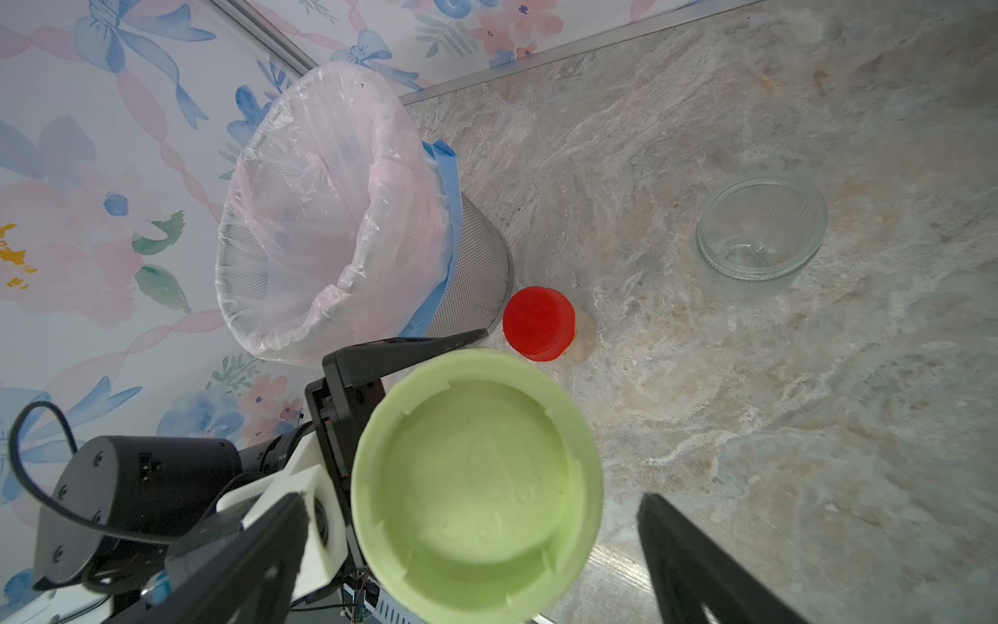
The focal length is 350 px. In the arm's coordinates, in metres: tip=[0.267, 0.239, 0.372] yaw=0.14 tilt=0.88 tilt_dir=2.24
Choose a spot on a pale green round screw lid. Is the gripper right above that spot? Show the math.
Pale green round screw lid: pixel (478, 485)
Spot straight below the gripper: (506, 499)
Gap right in the image: about -0.008 m
Gap up in the image: about 0.003 m
Image right, in the arm's axes = (cos(yaw), sin(yaw)) = (cos(0.14), sin(0.14)) = (0.990, 0.140)
Image up, in the arm's axes = (-sin(yaw), cos(yaw)) = (-0.140, 0.990)
Move = gap right * image right + gap up * image up = -0.008 * (0.990, 0.140) + 0.003 * (-0.140, 0.990) = (-0.008, 0.002) m
Target = tip + move = (0.267, 0.239) + (-0.008, 0.002) = (0.259, 0.241) m
Length of the move = sqrt((-0.008)^2 + 0.002^2) = 0.008 m
Lined up (within 0.02 m)? 0.008 < 0.02, so yes
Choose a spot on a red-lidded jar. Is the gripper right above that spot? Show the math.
Red-lidded jar: pixel (538, 322)
Spot straight below the gripper: (506, 499)
Gap right in the image: about -0.070 m (measured parallel to the ground, though from here the point appears right of the landing spot)
Gap up in the image: about 0.105 m
Image right, in the arm's axes = (cos(yaw), sin(yaw)) = (cos(0.14), sin(0.14)) = (0.990, 0.140)
Image up, in the arm's axes = (-sin(yaw), cos(yaw)) = (-0.140, 0.990)
Move = gap right * image right + gap up * image up = -0.070 * (0.990, 0.140) + 0.105 * (-0.140, 0.990) = (-0.084, 0.094) m
Target = tip + move = (0.267, 0.239) + (-0.084, 0.094) = (0.183, 0.333) m
Length of the move = sqrt((-0.084)^2 + 0.094^2) = 0.126 m
Lined up (within 0.02 m)? 0.126 >= 0.02, so no
